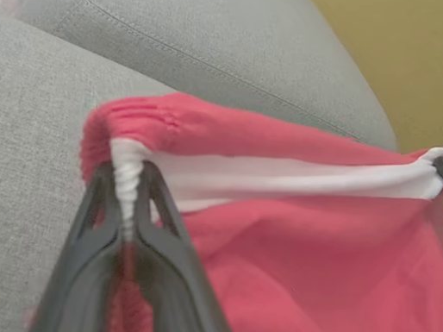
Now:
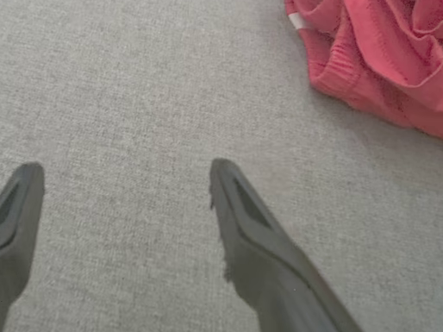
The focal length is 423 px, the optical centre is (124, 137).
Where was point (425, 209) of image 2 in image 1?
out of view
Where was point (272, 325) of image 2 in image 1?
on the gripper
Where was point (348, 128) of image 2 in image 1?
out of view
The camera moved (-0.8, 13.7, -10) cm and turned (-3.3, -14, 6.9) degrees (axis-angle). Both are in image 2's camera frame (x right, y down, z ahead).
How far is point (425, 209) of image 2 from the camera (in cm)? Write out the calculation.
Match in image 1: out of view, so can't triangulate
Depth by eye ≈ 19.0 cm
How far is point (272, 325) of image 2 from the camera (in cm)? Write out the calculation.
Match in image 1: it moves with the camera, so can't triangulate
Depth by eye ≈ 7.2 cm
